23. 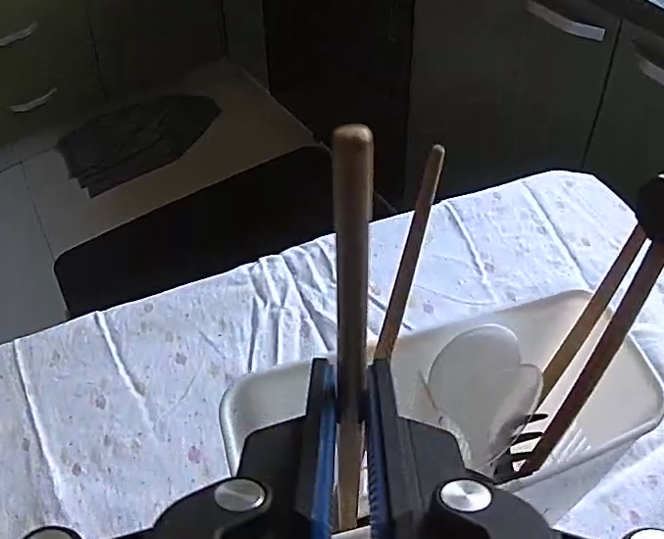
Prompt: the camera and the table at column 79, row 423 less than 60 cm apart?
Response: Yes.

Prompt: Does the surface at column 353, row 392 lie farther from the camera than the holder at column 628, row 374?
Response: No.

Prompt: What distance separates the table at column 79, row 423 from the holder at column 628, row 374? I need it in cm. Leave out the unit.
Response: 31.8

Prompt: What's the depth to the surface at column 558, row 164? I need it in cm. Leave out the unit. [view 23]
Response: 85.3

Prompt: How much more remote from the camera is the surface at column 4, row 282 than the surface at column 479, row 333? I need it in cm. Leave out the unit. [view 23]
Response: 116.9

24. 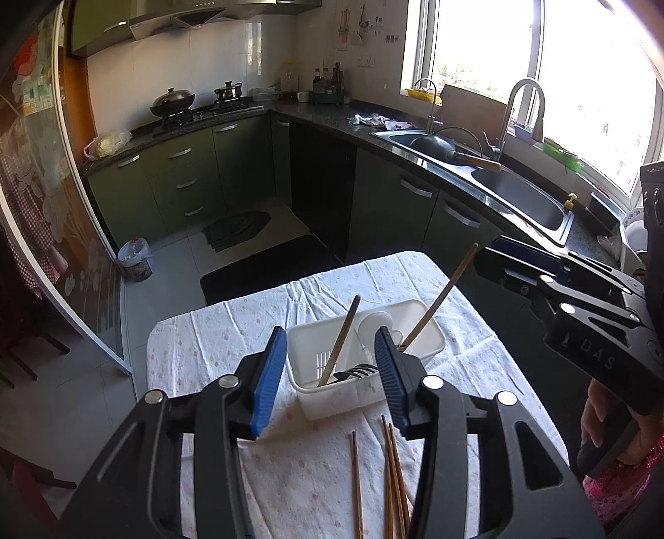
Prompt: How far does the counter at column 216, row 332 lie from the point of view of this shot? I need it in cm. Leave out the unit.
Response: 38.5

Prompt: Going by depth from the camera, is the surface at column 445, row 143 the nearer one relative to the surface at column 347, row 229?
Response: Yes.

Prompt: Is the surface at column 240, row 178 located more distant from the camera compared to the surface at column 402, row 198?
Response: Yes.

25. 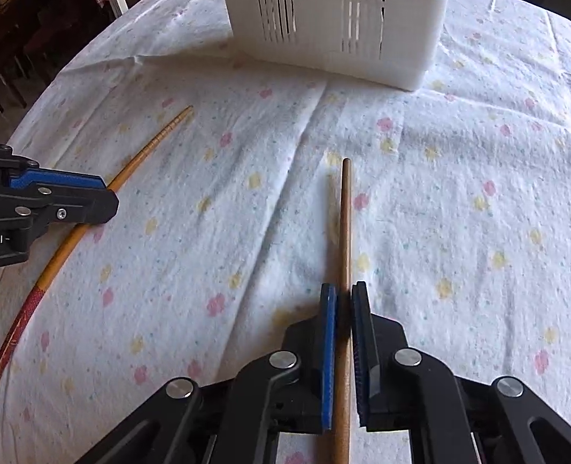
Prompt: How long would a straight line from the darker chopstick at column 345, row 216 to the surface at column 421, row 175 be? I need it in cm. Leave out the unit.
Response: 4.6

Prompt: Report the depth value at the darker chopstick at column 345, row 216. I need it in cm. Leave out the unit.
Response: 14.5

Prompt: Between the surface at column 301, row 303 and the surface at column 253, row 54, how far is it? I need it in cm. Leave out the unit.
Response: 17.4

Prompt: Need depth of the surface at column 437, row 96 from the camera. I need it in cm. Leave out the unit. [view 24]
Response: 102.9

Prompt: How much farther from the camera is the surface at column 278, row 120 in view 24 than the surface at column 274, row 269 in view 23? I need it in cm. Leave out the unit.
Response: 91.9

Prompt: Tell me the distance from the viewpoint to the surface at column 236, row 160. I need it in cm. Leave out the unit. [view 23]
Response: 164.0

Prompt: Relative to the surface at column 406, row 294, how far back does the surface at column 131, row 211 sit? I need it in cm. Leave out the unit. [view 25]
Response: 3.9

